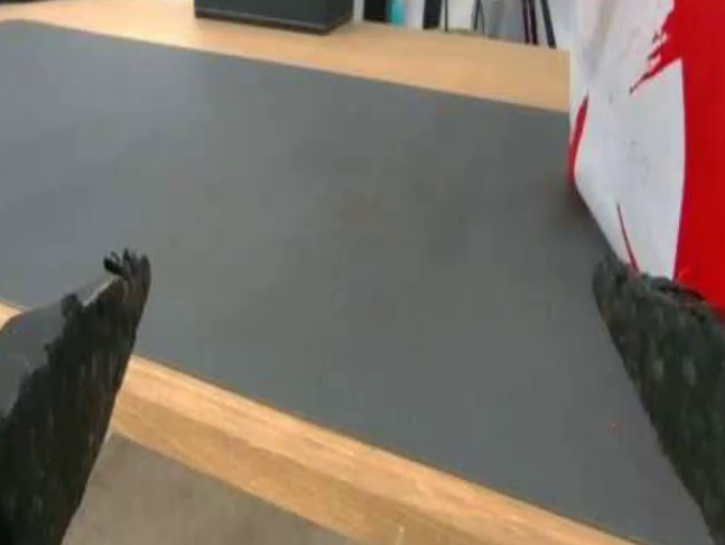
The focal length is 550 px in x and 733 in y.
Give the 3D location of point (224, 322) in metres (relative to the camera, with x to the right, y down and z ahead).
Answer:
(-0.067, 0.018, 0.263)

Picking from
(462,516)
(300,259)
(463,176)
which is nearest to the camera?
(462,516)

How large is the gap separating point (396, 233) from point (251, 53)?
14.65 inches

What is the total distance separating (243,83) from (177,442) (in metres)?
0.358

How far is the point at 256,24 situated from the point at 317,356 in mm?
576

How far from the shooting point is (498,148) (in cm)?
44.8

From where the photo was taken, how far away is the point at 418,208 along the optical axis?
0.362 m

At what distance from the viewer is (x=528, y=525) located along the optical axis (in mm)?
197

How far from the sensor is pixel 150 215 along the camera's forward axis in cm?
33.2

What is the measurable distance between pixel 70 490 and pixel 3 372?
0.064ft

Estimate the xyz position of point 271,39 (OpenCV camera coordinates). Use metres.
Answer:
(-0.115, -0.220, 0.683)

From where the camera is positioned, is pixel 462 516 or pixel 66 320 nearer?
pixel 66 320

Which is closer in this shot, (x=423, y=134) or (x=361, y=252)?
(x=361, y=252)

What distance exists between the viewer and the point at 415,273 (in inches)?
12.03

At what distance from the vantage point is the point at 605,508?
0.667 feet

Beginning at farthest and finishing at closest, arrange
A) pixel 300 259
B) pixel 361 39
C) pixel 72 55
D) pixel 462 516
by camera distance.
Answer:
1. pixel 361 39
2. pixel 72 55
3. pixel 300 259
4. pixel 462 516

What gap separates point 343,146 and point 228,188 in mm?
104

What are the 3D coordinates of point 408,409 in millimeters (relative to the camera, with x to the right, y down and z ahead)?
(19, 43, 231)

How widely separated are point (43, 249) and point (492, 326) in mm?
248

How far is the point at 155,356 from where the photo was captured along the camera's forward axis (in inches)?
9.55

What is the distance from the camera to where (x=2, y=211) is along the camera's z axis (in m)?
0.325

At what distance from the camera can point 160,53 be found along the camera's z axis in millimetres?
604

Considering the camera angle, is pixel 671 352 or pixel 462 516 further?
pixel 462 516
